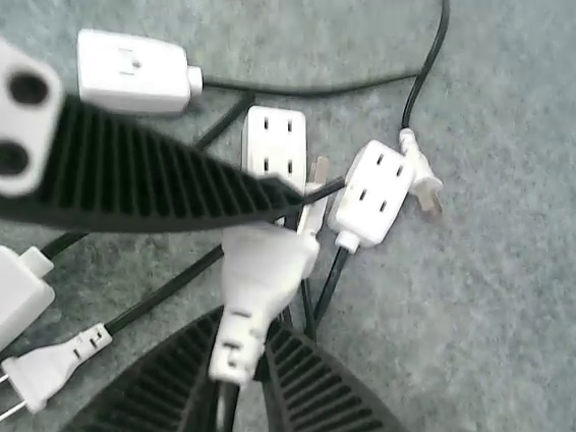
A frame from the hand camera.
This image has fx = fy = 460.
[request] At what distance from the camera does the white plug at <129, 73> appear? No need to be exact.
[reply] 8 inches
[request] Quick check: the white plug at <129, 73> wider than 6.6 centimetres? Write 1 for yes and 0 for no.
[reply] 0
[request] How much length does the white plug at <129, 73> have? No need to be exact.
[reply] 2 inches
